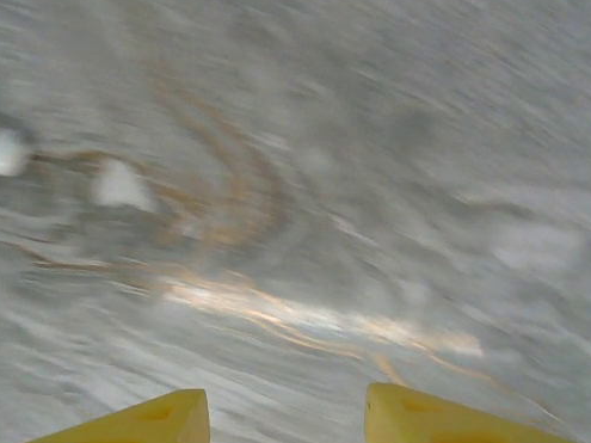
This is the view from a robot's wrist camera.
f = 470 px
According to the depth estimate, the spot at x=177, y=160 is 15.2 cm from the camera.
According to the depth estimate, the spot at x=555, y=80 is 12.2 cm from the camera.
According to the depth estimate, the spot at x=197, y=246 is 16.0 cm from the camera.
